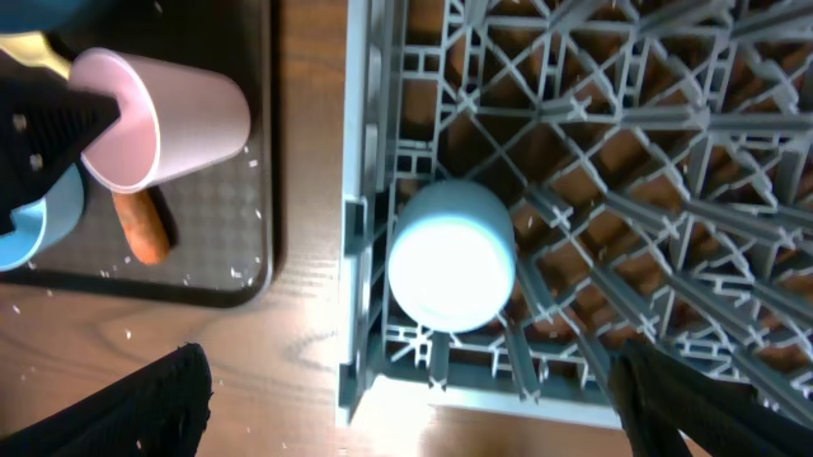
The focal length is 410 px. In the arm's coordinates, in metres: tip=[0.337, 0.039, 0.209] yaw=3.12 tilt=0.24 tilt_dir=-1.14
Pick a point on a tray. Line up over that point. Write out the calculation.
Tray: pixel (217, 241)
Spot straight below the gripper: (425, 263)
Offset right in the image ≈ -0.176 m
Offset up in the image ≈ -0.028 m (as if seen from straight overhead; perspective puts the point's pixel above the landing spot)
Image right, in the arm's axes = (cos(yaw), sin(yaw)) = (cos(3.12), sin(3.12)) = (-1.000, 0.022)
Image up, in the arm's axes = (-sin(yaw), cos(yaw)) = (-0.022, -1.000)
Move = offset right × image right + offset up × image up = -0.176 × (-1.000, 0.022) + (-0.028) × (-0.022, -1.000) = (0.177, 0.024) m
Target = tip + move = (0.337, 0.039) + (0.177, 0.024) = (0.514, 0.063) m
Length of the move = √(0.177² + 0.024²) = 0.179 m
Lined up already (within 0.02 m)? 0.179 ≥ 0.02, so no
